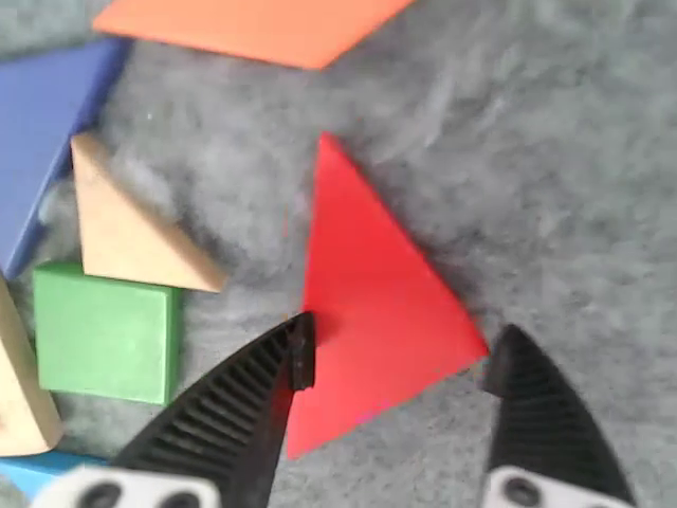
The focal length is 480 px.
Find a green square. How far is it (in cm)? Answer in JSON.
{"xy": [107, 332], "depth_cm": 12.6}
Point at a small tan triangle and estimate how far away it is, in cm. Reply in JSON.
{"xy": [130, 243], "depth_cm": 11.9}
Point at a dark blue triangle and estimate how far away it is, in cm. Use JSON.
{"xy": [53, 92], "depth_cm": 10.6}
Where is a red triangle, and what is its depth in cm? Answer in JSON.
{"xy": [365, 302], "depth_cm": 11.6}
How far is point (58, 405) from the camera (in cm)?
14.4
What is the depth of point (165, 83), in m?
0.112
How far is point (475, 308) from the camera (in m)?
0.130
